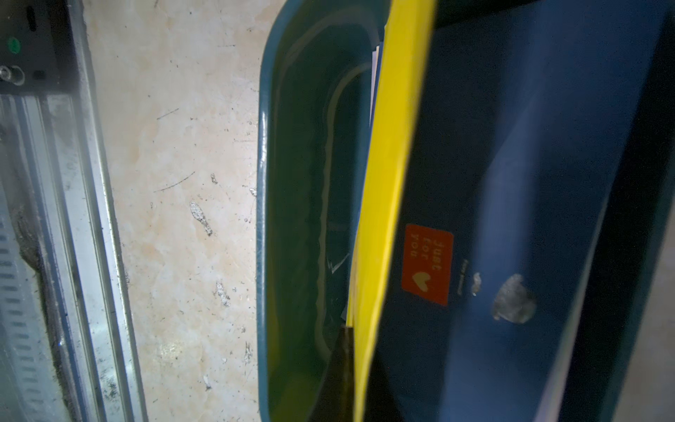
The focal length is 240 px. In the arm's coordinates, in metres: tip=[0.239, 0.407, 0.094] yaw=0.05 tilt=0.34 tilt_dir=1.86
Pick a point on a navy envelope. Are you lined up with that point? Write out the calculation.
Navy envelope: at (512, 182)
Where the gripper would land: (356, 263)
Error right in the image ≈ 0.068 m
Error up in the image ≈ 0.059 m
Image right, in the arm's axes = (cos(yaw), sin(yaw)) = (cos(0.05), sin(0.05)) = (0.999, 0.050)
Image up, in the arm's axes = (-sin(yaw), cos(yaw)) = (-0.050, 0.999)
Move = error right × image right + error up × image up = 0.068 × (0.999, 0.050) + 0.059 × (-0.050, 0.999) = (0.065, 0.062) m
New position = tip + move = (0.239, 0.407) + (0.065, 0.062) = (0.304, 0.469) m
Length of the move = √(0.065² + 0.062²) = 0.090 m
Lined up (within 0.02 m)? 0.090 ≥ 0.02, so no
